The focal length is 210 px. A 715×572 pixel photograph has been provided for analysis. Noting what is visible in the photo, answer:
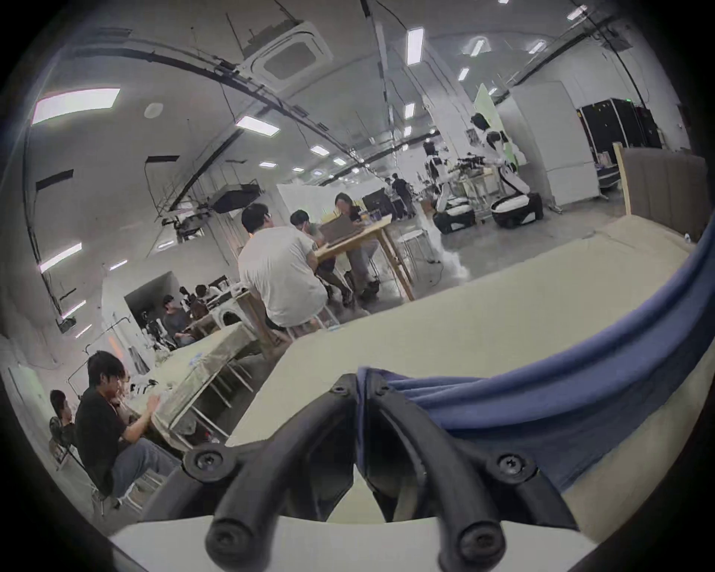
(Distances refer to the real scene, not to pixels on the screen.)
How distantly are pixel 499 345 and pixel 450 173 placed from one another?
3.18m

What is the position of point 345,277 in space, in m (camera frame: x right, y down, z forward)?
(-0.153, -0.109, 2.647)

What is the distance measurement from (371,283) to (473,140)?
4.72 metres

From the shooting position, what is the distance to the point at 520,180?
1.96 m

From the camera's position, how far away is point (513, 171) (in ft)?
6.38

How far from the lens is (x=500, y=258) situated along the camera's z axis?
176.6 centimetres

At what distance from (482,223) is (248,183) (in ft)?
23.00

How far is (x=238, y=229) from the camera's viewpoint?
6.75 metres

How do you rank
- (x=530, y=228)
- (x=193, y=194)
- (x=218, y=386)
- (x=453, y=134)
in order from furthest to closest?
(x=193, y=194)
(x=453, y=134)
(x=530, y=228)
(x=218, y=386)

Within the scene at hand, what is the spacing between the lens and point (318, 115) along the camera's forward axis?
5479 mm

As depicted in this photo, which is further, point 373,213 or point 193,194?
point 193,194

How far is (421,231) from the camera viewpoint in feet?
7.14

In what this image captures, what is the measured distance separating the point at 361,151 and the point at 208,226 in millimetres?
6274

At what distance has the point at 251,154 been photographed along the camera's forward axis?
5.78 m

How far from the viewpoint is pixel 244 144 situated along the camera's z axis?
515.5cm

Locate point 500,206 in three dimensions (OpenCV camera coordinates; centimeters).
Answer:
(181.3, -101.5, 218.1)

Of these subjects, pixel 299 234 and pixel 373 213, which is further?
pixel 373 213

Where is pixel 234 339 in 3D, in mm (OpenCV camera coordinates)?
(-1005, 425, 1501)

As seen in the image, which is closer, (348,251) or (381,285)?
(348,251)

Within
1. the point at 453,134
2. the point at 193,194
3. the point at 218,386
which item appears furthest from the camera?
the point at 193,194

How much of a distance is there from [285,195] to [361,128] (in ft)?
12.60

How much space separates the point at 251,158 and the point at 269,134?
342.7 cm

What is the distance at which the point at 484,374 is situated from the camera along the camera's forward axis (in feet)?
1.31
